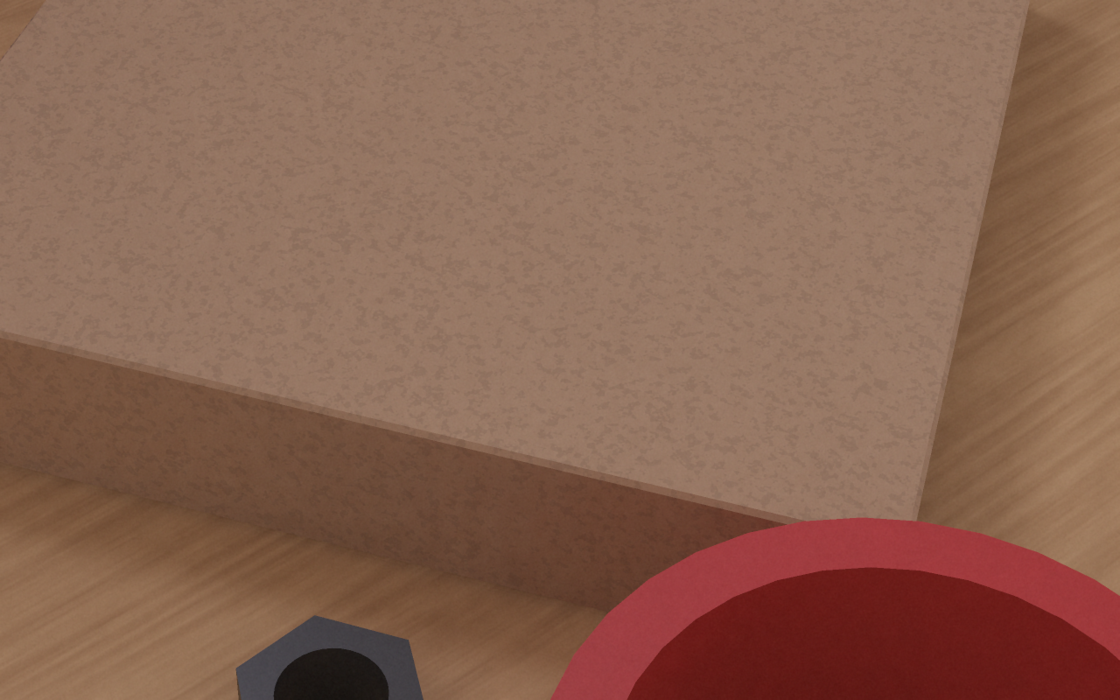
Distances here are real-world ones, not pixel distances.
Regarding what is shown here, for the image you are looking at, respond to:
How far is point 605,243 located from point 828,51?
0.226 ft

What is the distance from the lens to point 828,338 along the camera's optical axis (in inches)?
14.07

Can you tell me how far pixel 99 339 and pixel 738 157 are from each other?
0.114 m

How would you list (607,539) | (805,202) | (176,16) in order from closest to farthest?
(607,539)
(805,202)
(176,16)

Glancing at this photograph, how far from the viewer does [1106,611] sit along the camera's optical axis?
0.980 ft

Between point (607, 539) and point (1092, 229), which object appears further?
point (1092, 229)

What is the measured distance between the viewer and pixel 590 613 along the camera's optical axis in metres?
0.356

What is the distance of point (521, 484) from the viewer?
340 mm

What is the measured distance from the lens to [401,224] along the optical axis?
1.221 feet

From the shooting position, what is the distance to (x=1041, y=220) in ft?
1.407

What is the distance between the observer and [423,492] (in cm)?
34.7

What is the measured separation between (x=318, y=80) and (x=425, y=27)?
0.082ft

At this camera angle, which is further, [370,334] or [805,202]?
[805,202]

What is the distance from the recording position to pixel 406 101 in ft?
1.297

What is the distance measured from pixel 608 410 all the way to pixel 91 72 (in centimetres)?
12.0

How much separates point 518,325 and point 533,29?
3.08 inches

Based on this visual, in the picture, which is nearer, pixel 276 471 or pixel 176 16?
pixel 276 471

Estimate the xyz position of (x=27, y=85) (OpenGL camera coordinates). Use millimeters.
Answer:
(-93, 46, -393)

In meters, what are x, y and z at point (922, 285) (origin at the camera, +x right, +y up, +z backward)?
(0.059, 0.010, -0.367)

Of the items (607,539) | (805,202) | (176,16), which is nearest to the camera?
(607,539)

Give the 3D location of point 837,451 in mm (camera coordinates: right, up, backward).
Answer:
(42, -15, -340)

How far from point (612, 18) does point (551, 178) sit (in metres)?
0.047

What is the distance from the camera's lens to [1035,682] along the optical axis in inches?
12.13
